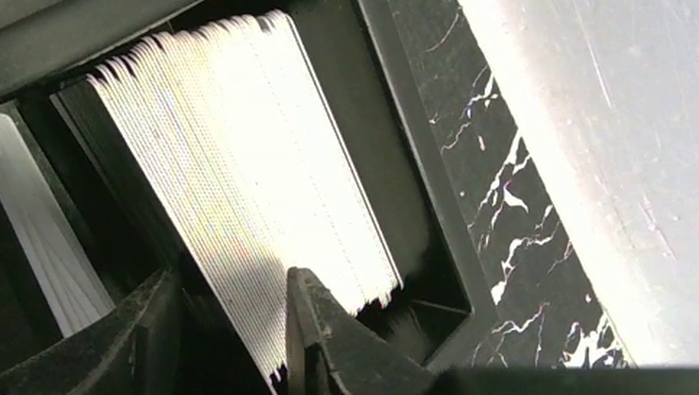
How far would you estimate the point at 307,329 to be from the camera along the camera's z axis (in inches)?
4.07

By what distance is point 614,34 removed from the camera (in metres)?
0.28

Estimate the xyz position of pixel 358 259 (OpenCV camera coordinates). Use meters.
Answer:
(0.002, 0.020, 0.205)

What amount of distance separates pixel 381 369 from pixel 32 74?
0.317ft

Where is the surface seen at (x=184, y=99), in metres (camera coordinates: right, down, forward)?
(-0.043, -0.026, 0.161)

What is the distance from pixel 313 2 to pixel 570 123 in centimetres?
17.8

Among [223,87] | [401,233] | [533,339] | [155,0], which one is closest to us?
[155,0]

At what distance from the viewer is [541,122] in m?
0.32

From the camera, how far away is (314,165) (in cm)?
19.4

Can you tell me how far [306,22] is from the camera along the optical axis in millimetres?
188

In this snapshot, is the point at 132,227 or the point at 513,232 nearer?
the point at 132,227

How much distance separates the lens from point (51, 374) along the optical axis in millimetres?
78

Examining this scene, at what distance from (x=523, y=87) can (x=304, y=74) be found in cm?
15.3

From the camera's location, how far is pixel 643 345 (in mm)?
406

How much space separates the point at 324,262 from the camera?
0.643 ft

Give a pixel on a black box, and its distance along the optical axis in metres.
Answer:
(84, 42), 0.134 metres

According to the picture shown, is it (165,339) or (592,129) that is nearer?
(165,339)

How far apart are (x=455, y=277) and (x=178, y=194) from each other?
0.10 m
